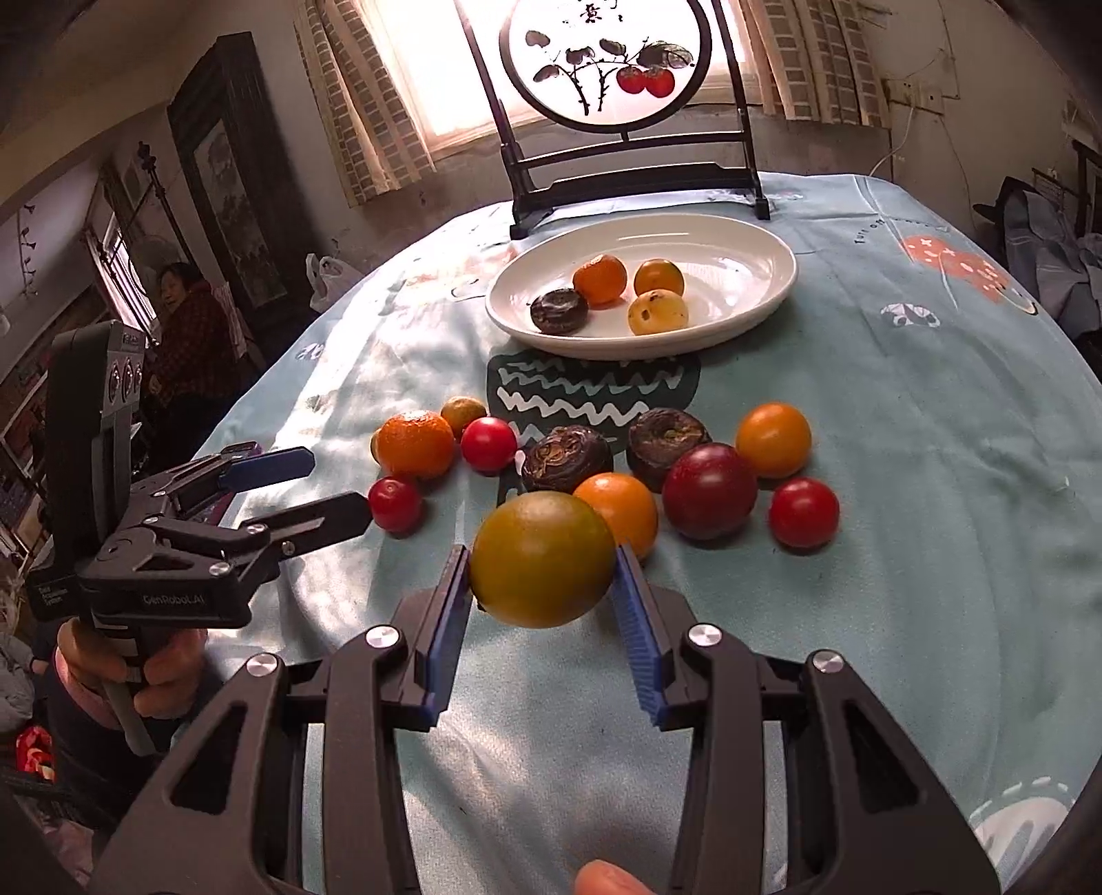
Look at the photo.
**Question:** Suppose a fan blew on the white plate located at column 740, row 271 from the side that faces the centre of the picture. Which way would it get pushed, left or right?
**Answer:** right

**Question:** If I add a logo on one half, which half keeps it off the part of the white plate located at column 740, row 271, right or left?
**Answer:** left

